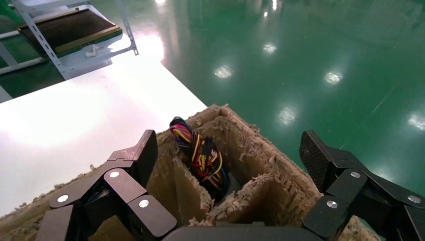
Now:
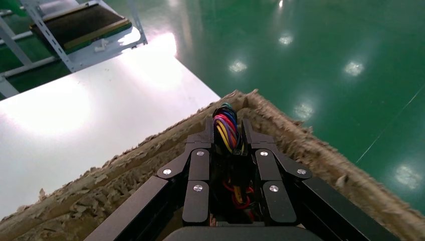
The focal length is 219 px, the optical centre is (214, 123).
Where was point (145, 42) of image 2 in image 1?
[135, 49]
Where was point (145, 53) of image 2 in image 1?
[135, 63]
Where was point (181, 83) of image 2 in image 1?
[170, 90]
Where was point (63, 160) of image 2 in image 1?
[63, 157]
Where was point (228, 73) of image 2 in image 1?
[214, 80]
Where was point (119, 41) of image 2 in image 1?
[109, 47]
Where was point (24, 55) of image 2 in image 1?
[9, 55]
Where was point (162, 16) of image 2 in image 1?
[150, 23]
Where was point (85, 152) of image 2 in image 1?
[84, 150]
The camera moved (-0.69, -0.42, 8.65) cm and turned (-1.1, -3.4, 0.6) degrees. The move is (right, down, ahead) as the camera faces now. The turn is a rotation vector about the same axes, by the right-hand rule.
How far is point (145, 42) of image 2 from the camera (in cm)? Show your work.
In image 1: (135, 49)
Lens distortion: small
Without the rotation = (135, 49) rotated by (1.1, 3.4, -0.6) degrees = (148, 47)
Parallax in y = 47 − 42 = 5 px, too small to triangulate
Depth by eye ≈ 141.9 cm
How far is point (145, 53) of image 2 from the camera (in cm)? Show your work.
In image 1: (135, 63)
Lens distortion: small
Without the rotation = (135, 63) rotated by (1.1, 3.4, -0.6) degrees = (148, 60)
Parallax in y = 60 − 53 = 7 px, too small to triangulate
Depth by eye ≈ 75.9 cm
